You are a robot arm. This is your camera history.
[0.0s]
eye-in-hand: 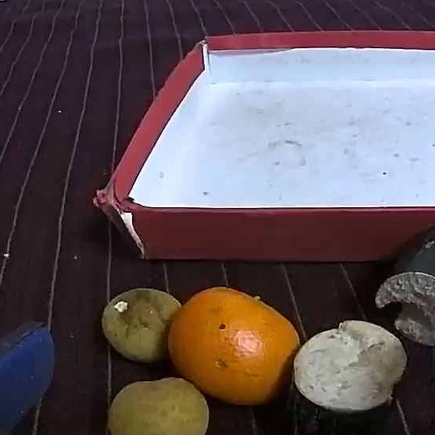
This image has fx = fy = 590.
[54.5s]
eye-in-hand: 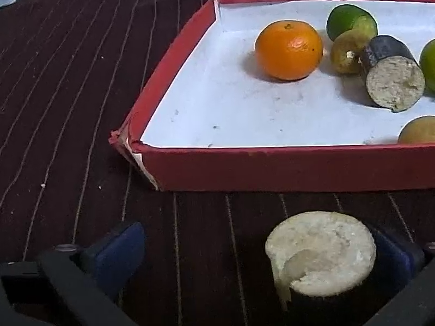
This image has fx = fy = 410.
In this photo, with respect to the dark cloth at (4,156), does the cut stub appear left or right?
right
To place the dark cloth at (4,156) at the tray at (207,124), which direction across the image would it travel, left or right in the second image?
right
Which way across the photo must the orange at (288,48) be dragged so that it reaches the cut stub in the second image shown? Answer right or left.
right
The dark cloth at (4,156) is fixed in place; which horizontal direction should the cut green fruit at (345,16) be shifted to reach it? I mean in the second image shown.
left
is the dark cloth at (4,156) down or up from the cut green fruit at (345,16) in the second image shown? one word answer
down
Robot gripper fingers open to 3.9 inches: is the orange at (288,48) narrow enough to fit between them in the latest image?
Yep
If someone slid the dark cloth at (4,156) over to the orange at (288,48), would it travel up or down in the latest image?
up
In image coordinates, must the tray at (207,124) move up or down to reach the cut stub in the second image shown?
up
